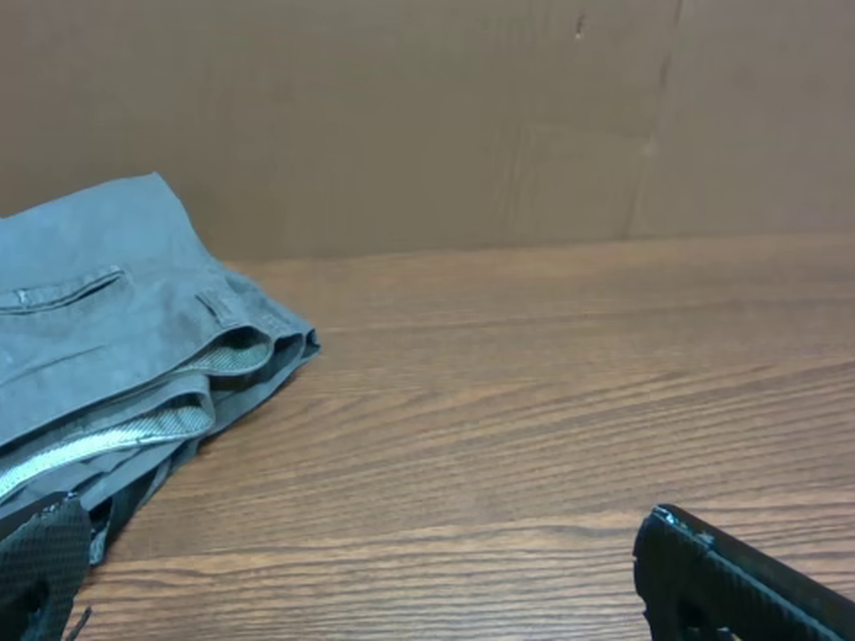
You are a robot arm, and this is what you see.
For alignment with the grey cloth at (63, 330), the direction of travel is left.
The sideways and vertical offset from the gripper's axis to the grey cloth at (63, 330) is 184 mm to the left and 85 mm down.
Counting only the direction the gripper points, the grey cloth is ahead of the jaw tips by 238 mm.
